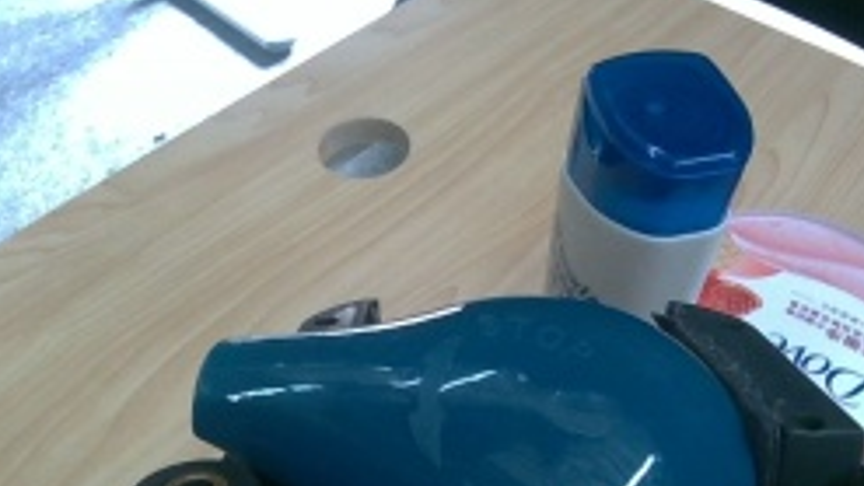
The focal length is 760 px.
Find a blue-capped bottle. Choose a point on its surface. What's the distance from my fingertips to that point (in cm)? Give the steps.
Where the fingertips would meet: at (516, 390), depth ≈ 11.4 cm
Blue-capped bottle: at (666, 138), depth ≈ 15.8 cm
Forward = object depth - fingertip depth = 15.8 - 11.4 = 4.4 cm
Right of the fingertips ≈ 3.5 cm
Down from the fingertips ≈ -5.0 cm
Distance = √(forward² + right² + down²) = √(4.4² + 3.5² + (-5.0)²) = 7.5 cm
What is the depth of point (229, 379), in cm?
7.9
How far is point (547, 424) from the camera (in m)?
0.073
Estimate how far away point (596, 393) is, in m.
0.075
